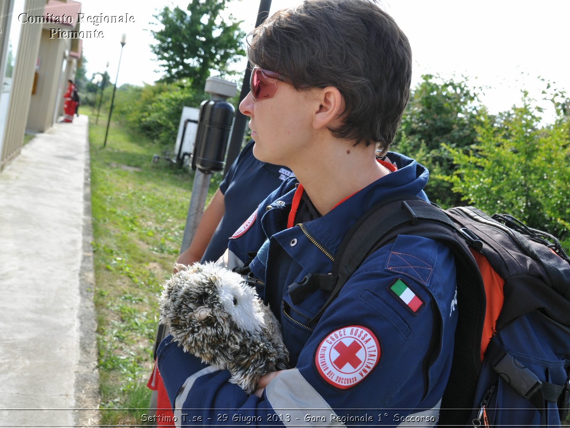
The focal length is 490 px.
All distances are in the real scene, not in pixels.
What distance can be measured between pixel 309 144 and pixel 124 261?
15.8 ft

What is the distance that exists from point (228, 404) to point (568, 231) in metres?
3.62

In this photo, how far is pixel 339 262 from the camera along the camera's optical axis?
1.36 meters

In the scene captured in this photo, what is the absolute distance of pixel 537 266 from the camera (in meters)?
1.34

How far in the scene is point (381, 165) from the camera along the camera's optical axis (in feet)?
5.54

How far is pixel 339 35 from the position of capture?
1.44m

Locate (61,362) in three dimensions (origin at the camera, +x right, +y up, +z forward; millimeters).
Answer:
(-1483, -983, 3270)

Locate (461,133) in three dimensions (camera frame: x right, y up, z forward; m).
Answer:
(2.20, 1.00, 6.09)

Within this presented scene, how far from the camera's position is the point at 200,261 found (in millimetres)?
2749

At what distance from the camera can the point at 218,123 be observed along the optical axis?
2762 mm

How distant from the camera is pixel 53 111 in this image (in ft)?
61.0

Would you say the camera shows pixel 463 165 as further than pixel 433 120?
No

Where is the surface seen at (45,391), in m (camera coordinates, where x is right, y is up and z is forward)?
(-1.40, -1.04, 2.88)

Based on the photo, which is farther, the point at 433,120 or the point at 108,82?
the point at 108,82

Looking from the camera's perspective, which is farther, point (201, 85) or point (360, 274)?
point (201, 85)

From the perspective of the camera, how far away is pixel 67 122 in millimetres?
23637

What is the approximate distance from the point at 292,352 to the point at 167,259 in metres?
5.41

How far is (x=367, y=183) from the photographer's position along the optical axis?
1.58 m

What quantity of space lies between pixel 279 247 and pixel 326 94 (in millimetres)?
492

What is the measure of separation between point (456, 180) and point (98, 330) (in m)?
3.32

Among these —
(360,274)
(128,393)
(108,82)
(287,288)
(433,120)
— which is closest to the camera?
(360,274)

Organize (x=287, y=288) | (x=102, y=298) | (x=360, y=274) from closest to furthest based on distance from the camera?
1. (x=360, y=274)
2. (x=287, y=288)
3. (x=102, y=298)

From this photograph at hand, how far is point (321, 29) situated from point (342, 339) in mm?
896
